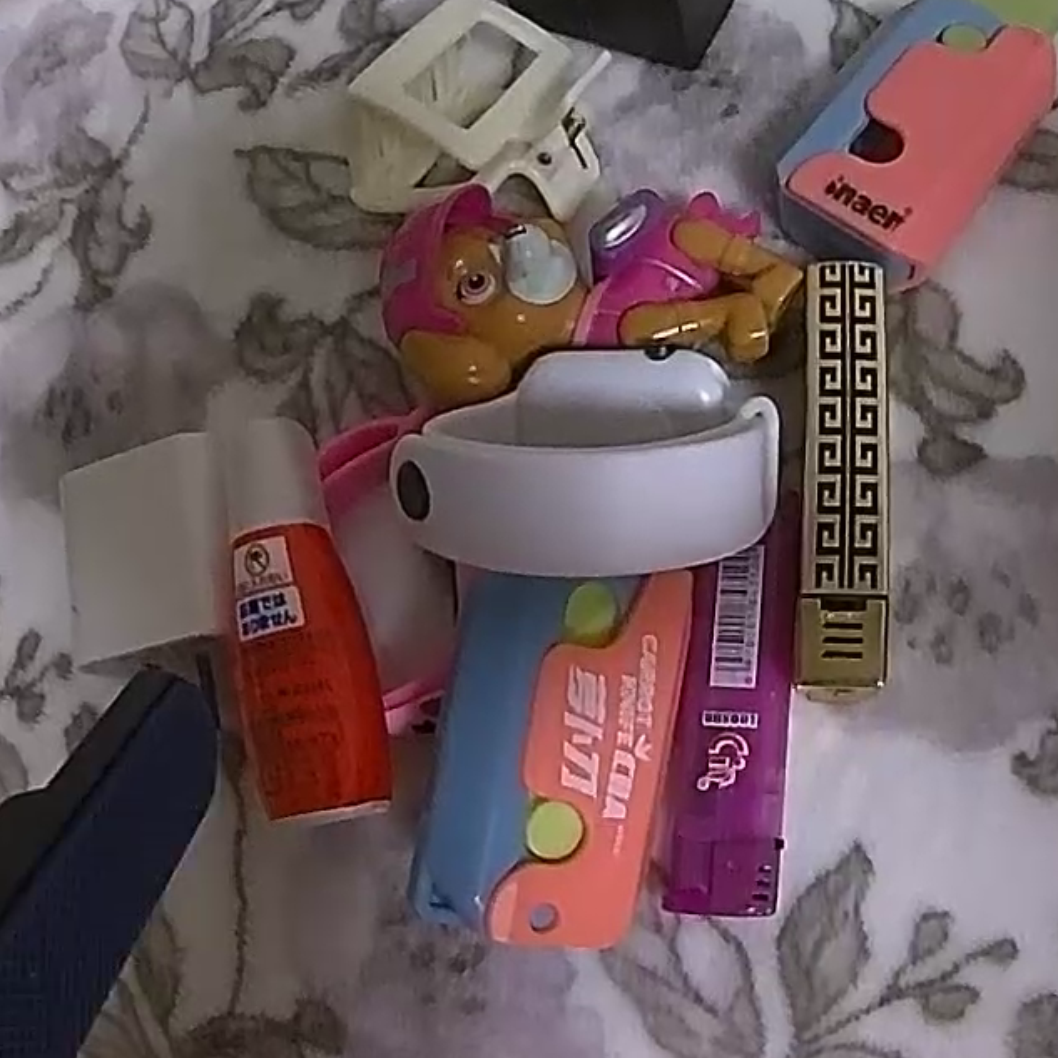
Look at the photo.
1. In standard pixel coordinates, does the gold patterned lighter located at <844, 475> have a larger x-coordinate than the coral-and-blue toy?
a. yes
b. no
a. yes
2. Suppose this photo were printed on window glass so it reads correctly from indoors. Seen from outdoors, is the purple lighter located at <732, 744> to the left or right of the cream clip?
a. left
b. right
a. left
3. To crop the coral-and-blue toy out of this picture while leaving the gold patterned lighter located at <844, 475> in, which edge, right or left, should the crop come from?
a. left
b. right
a. left
